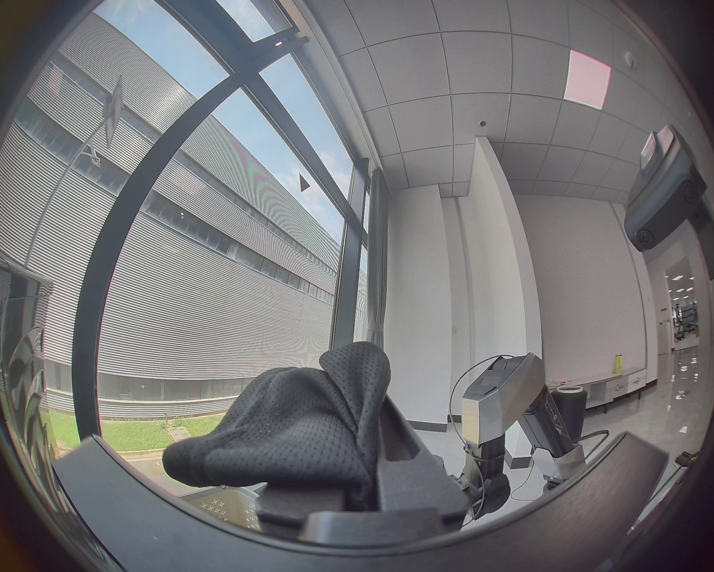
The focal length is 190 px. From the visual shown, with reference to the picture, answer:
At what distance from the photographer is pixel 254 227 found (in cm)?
82.9

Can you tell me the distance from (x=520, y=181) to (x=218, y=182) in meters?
3.398

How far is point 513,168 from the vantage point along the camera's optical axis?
1911mm

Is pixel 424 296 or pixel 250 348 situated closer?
pixel 250 348

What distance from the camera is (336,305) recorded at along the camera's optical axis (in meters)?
1.494

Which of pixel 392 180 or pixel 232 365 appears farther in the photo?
pixel 392 180

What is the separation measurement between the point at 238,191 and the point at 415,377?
1.941 meters

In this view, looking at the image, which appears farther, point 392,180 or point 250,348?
point 392,180

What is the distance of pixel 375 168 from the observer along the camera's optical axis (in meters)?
2.239

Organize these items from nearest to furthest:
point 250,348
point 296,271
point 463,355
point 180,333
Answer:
point 180,333 < point 250,348 < point 296,271 < point 463,355

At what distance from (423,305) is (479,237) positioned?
1.140 meters

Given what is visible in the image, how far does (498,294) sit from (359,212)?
1.549 meters

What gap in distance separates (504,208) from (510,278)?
608 mm

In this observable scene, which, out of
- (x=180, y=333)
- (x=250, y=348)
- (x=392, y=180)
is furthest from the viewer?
(x=392, y=180)

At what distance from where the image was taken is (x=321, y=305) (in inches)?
52.99

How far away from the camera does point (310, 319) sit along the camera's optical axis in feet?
4.016

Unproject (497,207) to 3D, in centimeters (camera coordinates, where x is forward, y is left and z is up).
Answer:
(149.4, -130.4, 72.6)

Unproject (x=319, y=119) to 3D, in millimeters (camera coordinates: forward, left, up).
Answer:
(1370, 331, 1457)

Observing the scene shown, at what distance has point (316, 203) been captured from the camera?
1313mm

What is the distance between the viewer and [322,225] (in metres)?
1.374

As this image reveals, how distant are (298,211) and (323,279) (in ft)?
1.623

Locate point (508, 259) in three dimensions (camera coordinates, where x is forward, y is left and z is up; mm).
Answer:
(1343, -1247, 219)

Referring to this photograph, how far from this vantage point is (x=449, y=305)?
5.985 feet
